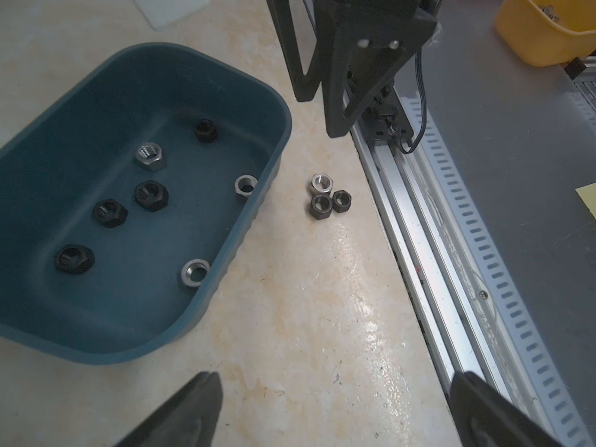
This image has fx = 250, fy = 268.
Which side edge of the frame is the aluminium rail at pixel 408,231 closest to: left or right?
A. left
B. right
B

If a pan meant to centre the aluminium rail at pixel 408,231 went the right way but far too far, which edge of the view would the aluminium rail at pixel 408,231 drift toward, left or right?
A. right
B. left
B

